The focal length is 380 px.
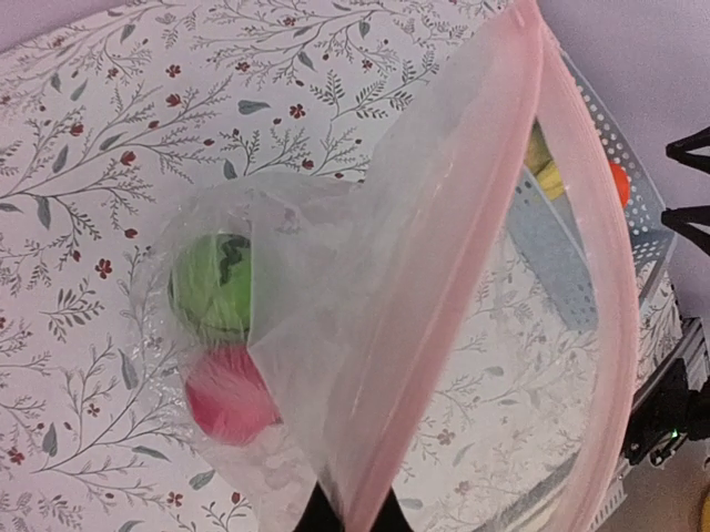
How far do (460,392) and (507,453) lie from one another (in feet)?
0.31

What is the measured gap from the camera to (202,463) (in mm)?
271

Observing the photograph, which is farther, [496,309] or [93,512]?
[496,309]

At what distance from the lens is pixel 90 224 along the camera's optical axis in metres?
0.28

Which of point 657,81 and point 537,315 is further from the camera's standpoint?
point 657,81

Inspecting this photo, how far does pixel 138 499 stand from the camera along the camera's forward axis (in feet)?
0.81

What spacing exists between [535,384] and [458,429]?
10.5 centimetres

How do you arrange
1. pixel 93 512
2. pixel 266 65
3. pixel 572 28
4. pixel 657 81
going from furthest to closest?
pixel 572 28 → pixel 657 81 → pixel 266 65 → pixel 93 512

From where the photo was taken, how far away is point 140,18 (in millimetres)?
332

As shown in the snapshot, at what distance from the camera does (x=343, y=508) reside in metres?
0.06

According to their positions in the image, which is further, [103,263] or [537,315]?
[537,315]

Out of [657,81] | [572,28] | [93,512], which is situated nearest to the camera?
[93,512]

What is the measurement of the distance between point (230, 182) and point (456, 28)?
14.86 inches

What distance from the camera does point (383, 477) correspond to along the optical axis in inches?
2.80

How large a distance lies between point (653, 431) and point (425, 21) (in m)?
0.66

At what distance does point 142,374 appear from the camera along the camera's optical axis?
27.4 cm

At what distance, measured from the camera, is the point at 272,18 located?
0.37 meters

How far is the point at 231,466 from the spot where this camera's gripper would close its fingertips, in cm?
24.0

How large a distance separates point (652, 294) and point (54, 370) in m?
0.60

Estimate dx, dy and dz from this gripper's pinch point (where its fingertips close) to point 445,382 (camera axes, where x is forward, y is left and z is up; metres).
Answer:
(0.245, -0.089, -0.064)

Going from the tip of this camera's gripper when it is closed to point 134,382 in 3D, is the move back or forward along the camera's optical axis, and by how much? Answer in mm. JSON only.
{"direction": "forward", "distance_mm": 177}

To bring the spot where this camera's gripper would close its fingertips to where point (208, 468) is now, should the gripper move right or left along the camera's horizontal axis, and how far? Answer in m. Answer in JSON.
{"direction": "left", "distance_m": 0.122}

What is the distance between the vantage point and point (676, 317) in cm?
46.2

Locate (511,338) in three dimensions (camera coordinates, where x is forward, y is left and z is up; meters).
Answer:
(0.366, -0.168, -0.081)

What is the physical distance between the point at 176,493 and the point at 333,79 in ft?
1.41

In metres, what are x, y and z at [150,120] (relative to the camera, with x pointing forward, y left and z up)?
(0.316, 0.196, 0.137)

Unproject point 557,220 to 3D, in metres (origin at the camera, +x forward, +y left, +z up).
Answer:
(0.312, -0.189, 0.038)
